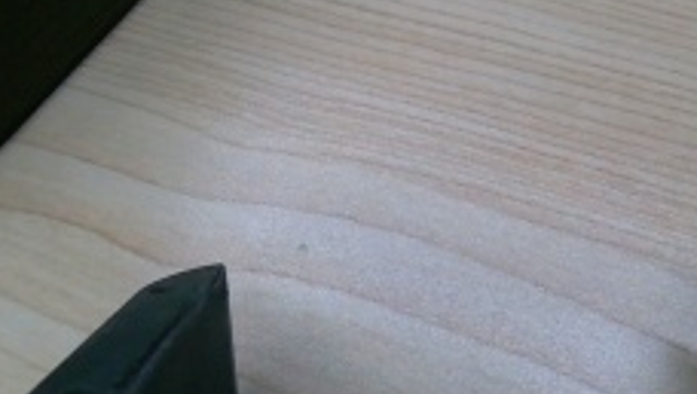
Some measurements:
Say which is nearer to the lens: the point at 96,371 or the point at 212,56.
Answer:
The point at 96,371.
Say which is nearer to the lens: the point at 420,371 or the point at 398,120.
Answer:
The point at 420,371.
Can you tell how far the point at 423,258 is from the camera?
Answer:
~0.114 metres.
